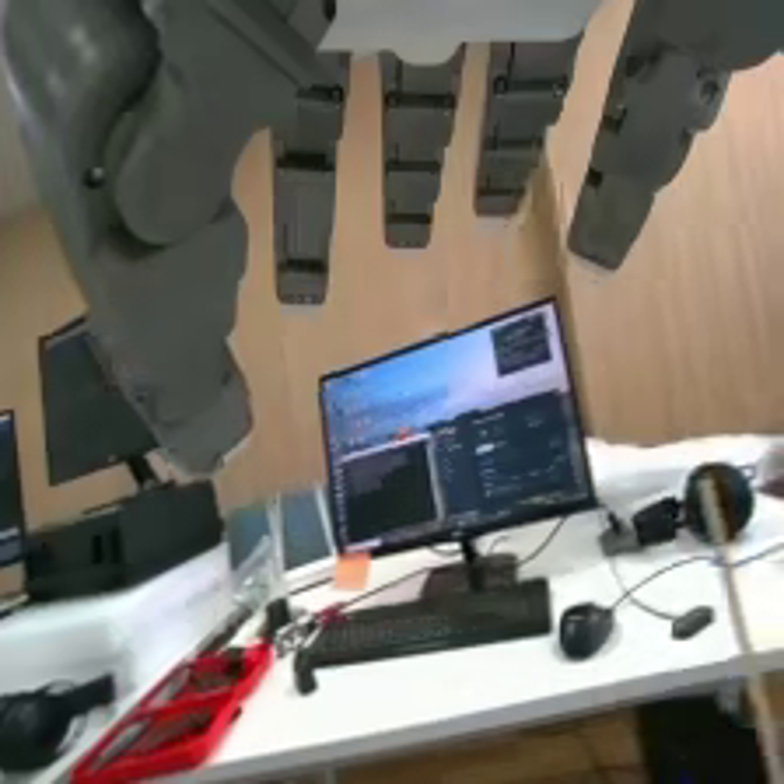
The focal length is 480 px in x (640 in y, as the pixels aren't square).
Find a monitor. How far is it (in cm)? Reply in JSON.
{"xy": [477, 432], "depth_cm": 98.5}
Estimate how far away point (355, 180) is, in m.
2.721
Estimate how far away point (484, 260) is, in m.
2.582
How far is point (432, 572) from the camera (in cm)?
107.1
